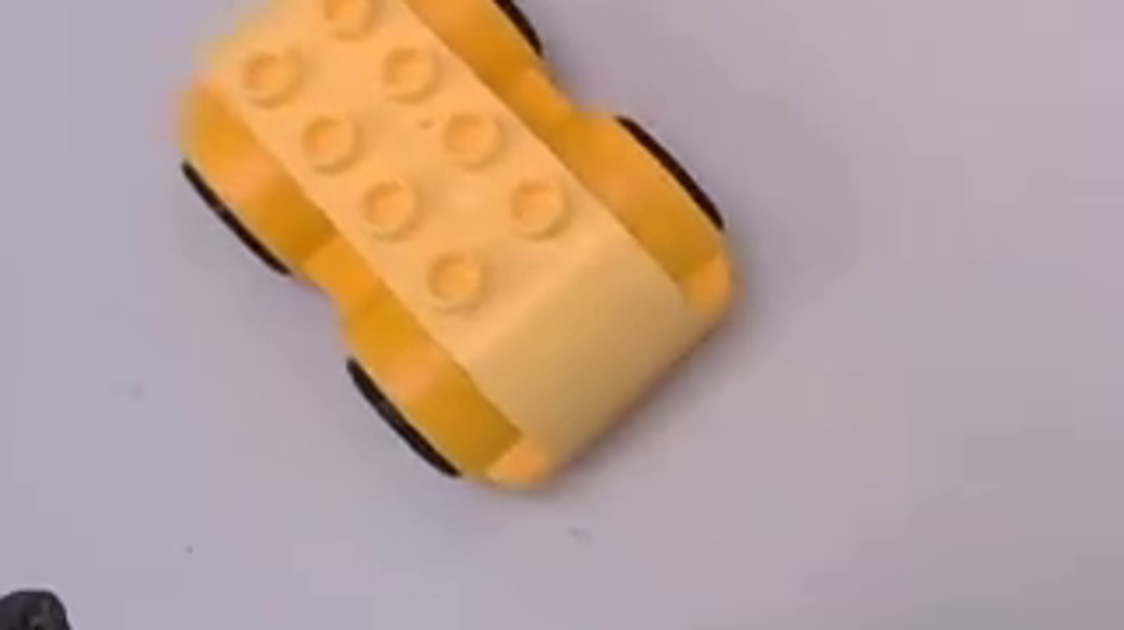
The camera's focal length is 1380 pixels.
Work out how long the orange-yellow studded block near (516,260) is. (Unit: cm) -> 8.7 centimeters
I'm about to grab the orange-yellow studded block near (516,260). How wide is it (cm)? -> 5.1 centimeters
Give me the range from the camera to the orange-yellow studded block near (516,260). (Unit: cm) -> 20.4 centimeters
